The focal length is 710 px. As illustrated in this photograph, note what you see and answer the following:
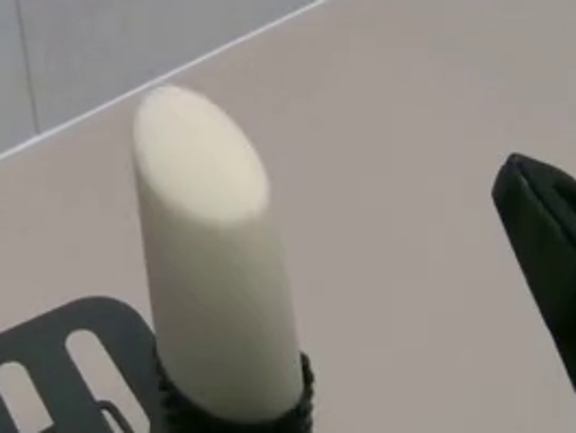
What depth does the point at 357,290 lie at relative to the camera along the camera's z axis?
478mm

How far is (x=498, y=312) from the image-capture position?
0.489 metres

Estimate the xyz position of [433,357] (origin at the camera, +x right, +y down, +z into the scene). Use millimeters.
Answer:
(88, 88, 459)

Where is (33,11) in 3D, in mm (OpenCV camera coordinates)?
(-168, -135, 458)

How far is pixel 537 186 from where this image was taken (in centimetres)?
12.3

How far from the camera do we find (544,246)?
119 mm

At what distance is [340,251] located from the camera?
489mm

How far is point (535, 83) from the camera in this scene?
64.4 centimetres

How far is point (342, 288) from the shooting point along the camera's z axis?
47.8 cm

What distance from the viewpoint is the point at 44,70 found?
19.34 inches

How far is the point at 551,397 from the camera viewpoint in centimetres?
45.1

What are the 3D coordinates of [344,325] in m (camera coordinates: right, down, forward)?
(0.035, 0.069, 0.466)
